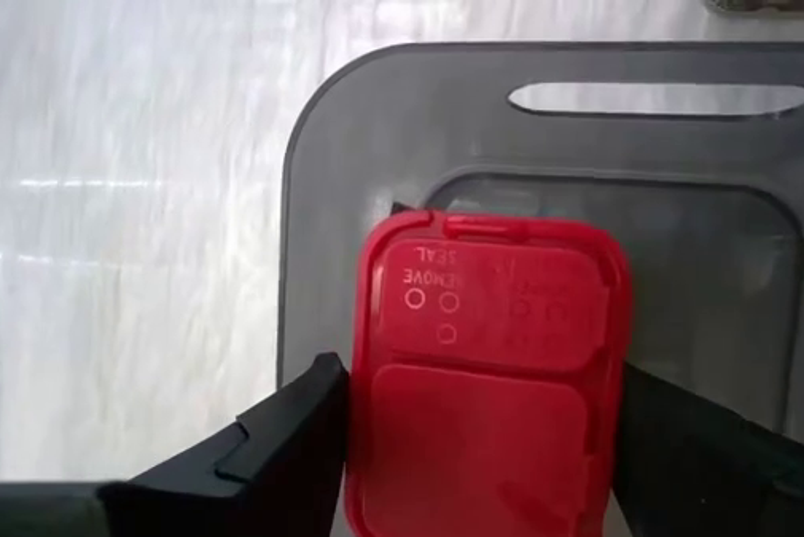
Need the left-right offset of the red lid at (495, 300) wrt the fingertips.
Right: 0.003 m.
